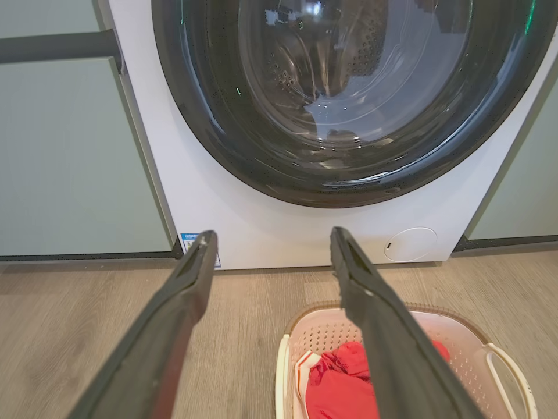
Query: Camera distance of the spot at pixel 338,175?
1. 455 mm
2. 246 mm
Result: 1.
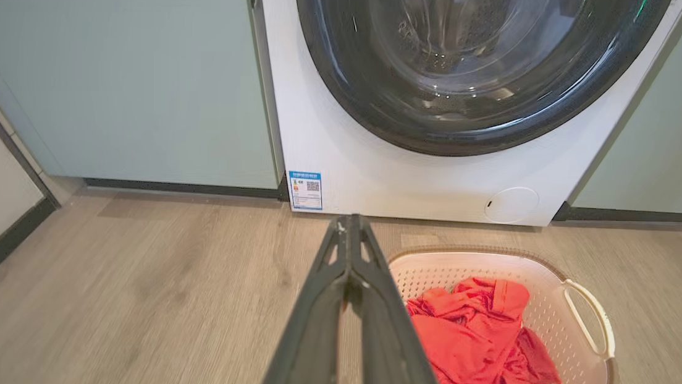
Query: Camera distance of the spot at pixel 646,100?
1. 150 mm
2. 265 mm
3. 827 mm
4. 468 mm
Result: 4.
